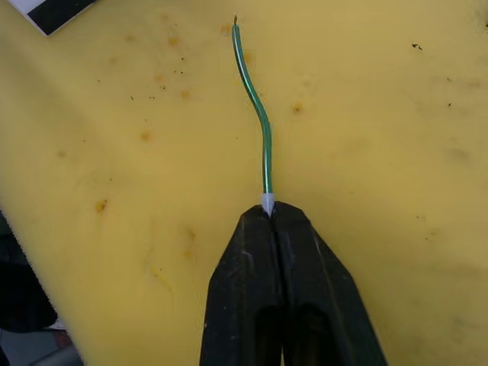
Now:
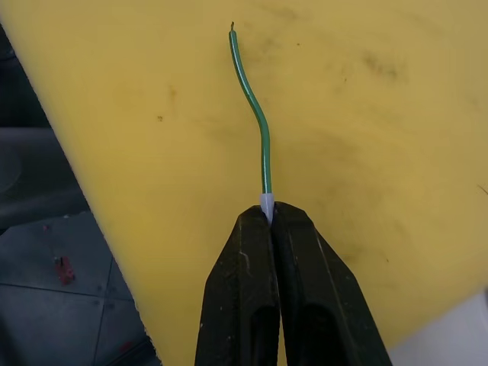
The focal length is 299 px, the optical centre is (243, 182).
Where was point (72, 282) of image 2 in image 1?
out of view
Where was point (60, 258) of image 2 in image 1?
out of view
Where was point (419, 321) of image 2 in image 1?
out of view
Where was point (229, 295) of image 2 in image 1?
on the gripper
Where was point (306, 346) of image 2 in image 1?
on the gripper
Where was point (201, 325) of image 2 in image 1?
on the gripper
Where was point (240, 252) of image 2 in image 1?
on the gripper
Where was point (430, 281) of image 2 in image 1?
out of view
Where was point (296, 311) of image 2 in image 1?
on the gripper
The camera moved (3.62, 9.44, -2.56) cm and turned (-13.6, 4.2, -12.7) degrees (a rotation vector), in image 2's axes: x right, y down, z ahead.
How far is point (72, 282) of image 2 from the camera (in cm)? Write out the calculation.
In image 1: out of view, so can't triangulate
Depth ≈ 82.0 cm
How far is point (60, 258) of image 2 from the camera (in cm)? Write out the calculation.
In image 1: out of view, so can't triangulate
Depth ≈ 82.3 cm
